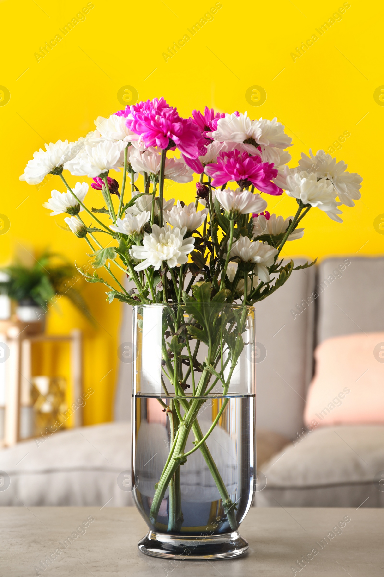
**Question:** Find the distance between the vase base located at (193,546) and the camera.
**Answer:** around 819 millimetres

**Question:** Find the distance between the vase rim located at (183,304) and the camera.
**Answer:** around 815 millimetres

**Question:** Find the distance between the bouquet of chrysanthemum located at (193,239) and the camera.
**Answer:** around 792 millimetres

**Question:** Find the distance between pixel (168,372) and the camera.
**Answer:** around 830 millimetres

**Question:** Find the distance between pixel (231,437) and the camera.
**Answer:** around 827 millimetres

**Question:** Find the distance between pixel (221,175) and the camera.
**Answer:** around 809 millimetres

